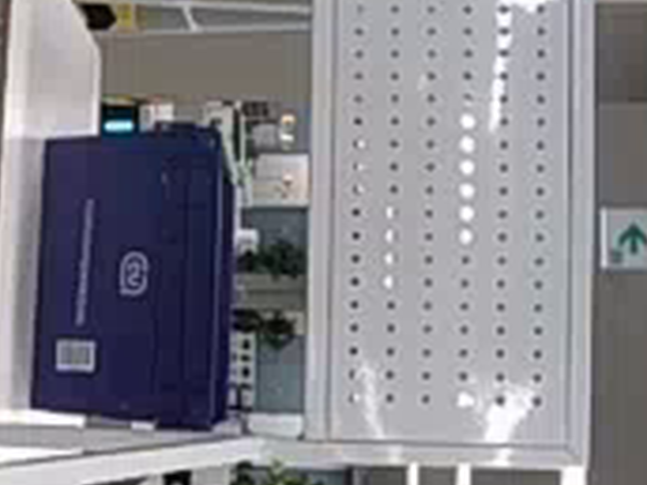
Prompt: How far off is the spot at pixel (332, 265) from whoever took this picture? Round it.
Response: 57 centimetres

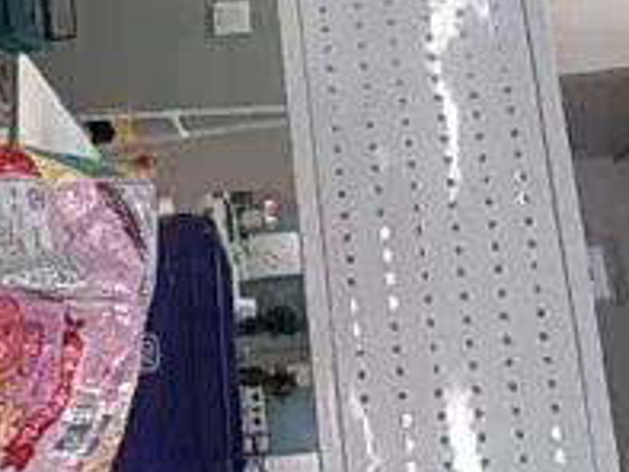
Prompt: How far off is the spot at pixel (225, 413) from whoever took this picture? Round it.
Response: 125 centimetres

